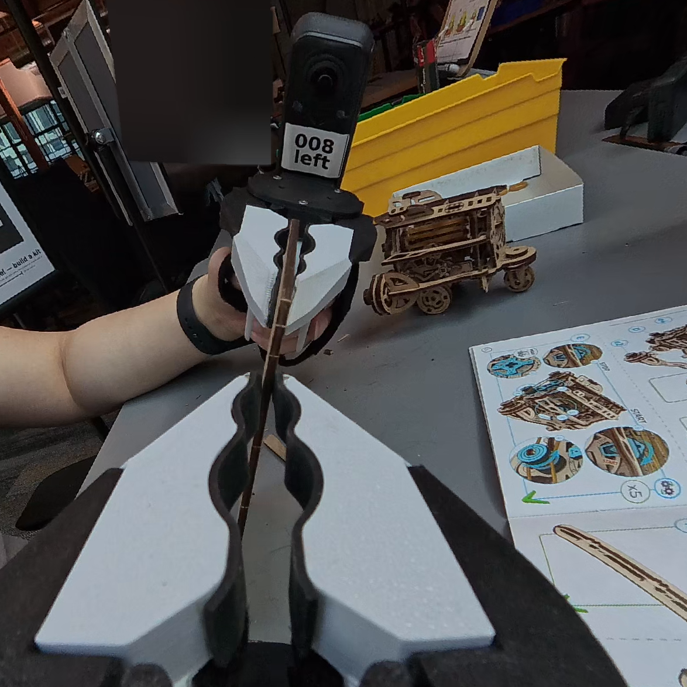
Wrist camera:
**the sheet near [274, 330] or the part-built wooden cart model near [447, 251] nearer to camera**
The sheet.

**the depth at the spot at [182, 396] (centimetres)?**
Roughly 41.2 cm.

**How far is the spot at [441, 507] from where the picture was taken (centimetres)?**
Roughly 8.6 cm.

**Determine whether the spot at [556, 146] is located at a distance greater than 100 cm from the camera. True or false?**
False.

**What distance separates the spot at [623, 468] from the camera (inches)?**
Roughly 8.6 in.

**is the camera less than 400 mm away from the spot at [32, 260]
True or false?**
False.

